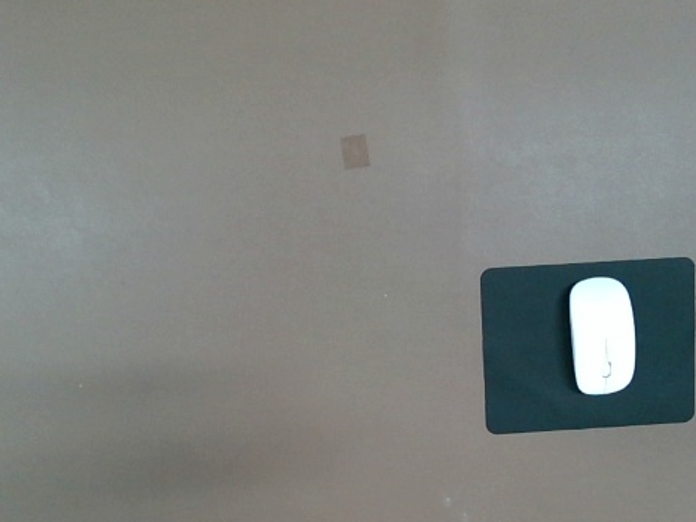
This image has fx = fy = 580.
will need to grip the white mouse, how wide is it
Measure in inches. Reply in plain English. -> Something like 2.3 inches.
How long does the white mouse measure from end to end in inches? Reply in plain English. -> It comes to about 4.4 inches.
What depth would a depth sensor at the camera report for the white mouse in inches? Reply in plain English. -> Roughly 21.1 inches.
